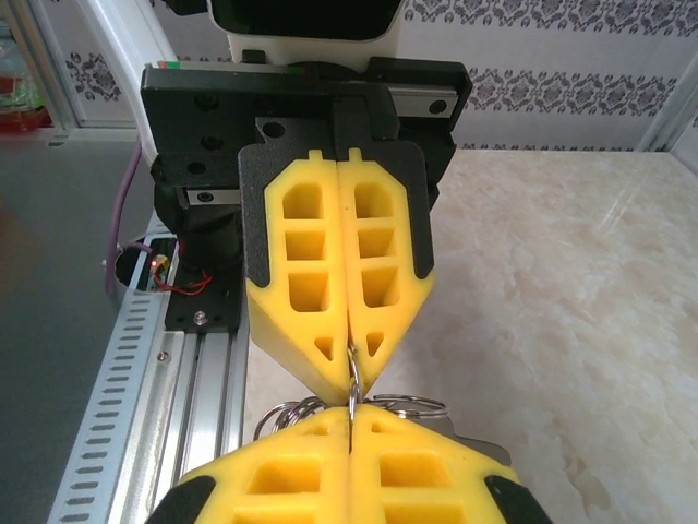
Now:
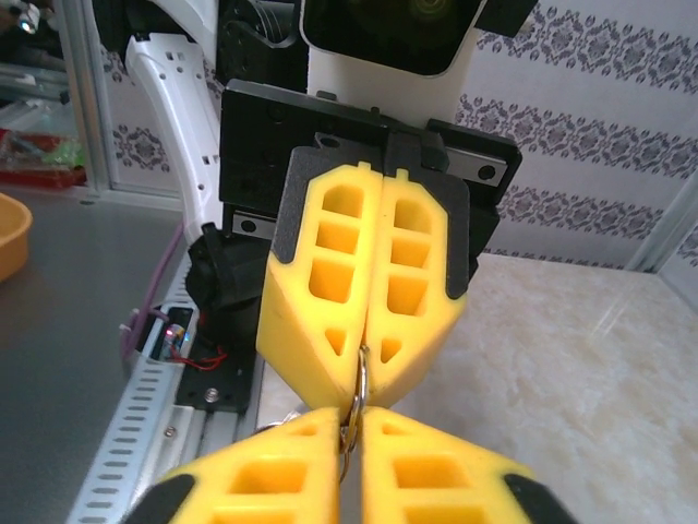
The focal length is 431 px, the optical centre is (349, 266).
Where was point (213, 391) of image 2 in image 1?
[201, 314]
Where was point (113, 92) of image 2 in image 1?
[55, 17]
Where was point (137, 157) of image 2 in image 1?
[99, 89]
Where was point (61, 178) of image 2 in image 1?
[24, 120]
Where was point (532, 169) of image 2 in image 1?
[526, 49]
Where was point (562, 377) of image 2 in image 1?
[562, 266]
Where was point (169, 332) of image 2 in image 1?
[154, 263]
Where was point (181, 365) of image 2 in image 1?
[168, 293]
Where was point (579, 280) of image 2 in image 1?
[583, 166]
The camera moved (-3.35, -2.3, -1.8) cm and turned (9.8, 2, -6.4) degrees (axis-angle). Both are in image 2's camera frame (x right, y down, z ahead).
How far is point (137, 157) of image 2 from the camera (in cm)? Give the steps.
Same point in image 1: (99, 89)
Lens distortion: small
With the camera's turn undone = (99, 89) rotated by (-9.8, -2, 6.4) degrees = (110, 142)
Disparity in x = 110 - 137 = -27 px
Pixels from centre = 110 - 349 = -239 px
Depth = (focal length * move right - pixels from centre * move ahead) / disparity = (431 * (-3.35) - (-239) * (-1.8)) / (-27) = (-1443.85 - 430.2) / (-27) = -1874.05 / (-27) = 69.4 cm
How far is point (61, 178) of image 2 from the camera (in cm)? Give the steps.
Same point in image 1: (24, 120)
Lens distortion: small
With the camera's turn undone = (24, 120) rotated by (-9.8, -2, 6.4) degrees = (31, 161)
Disparity in x = 31 - 61 = -30 px
Pixels from centre = 31 - 349 = -318 px
Depth = (focal length * move right - pixels from centre * move ahead) / disparity = (431 * (-3.35) - (-318) * (-1.8)) / (-30) = (-1443.85 - 572.4) / (-30) = -2016.25 / (-30) = 67.2 cm
